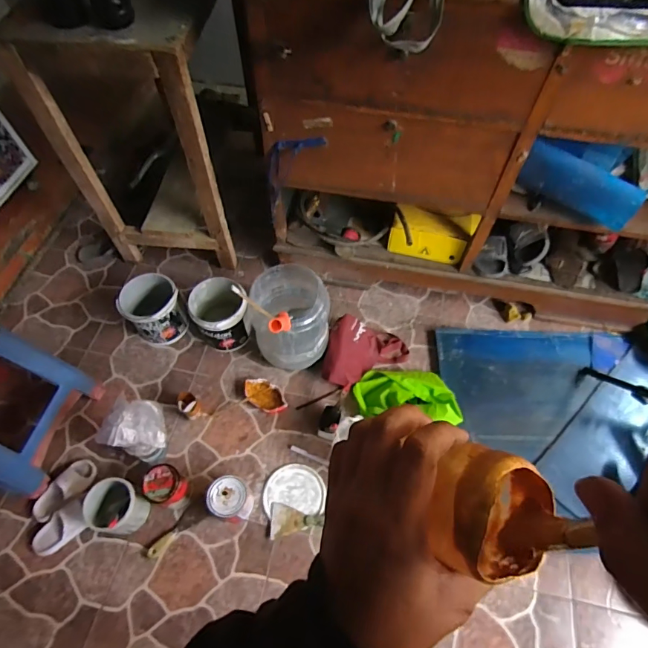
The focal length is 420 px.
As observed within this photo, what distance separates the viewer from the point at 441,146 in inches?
42.75

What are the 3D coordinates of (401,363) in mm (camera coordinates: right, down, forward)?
(280, 144, 1504)

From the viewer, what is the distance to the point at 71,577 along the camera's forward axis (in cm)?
114.5

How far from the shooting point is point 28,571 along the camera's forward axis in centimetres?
115.1

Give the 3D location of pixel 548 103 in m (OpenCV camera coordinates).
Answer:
(0.508, -0.499, 0.950)

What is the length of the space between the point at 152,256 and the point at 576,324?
174.2 cm

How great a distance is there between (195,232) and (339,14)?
91.0 centimetres

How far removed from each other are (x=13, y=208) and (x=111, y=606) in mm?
1608

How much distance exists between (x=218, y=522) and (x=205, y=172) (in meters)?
1.058

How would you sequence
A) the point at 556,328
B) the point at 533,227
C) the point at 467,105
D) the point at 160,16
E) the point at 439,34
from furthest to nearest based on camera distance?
the point at 556,328, the point at 533,227, the point at 160,16, the point at 467,105, the point at 439,34

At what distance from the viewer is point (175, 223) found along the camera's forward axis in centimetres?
157.7

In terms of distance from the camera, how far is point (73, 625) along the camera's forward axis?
1098 mm

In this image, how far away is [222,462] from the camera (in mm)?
1298

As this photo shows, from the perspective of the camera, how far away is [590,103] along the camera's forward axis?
95.1 centimetres

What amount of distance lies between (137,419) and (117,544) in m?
0.421

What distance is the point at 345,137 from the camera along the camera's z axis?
1129 mm

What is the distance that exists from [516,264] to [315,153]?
2.685 ft

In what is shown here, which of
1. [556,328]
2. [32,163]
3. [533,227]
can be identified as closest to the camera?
[533,227]

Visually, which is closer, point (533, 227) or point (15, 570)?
point (15, 570)

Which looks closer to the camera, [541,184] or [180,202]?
[541,184]

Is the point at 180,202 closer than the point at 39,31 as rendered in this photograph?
No

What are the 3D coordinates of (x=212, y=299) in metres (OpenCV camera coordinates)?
(-0.411, -0.088, 1.524)

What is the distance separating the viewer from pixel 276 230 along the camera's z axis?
4.902 ft
